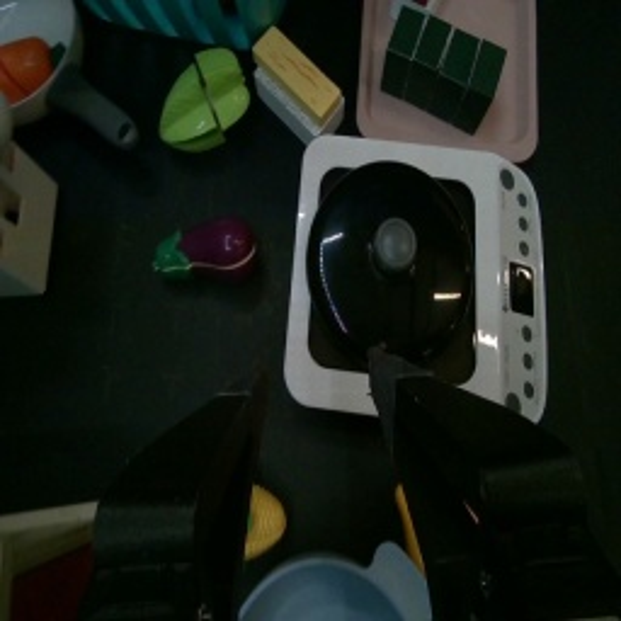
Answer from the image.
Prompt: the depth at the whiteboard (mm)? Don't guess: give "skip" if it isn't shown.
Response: skip

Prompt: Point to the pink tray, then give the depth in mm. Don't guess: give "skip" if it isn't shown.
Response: (x=505, y=122), 306 mm

